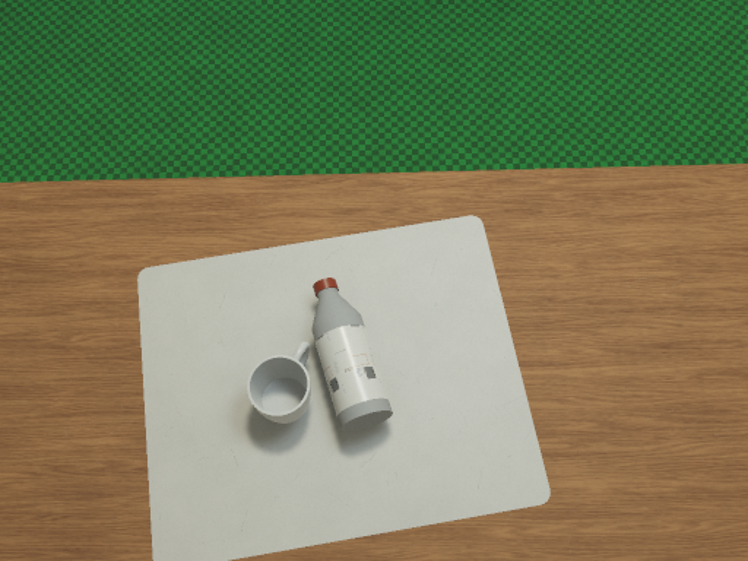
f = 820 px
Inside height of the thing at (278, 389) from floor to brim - 0.06 metres
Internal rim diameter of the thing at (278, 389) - 0.07 metres
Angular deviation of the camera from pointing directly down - 24 deg
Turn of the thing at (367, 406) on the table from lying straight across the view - 73 deg
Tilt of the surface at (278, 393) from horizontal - 0 deg
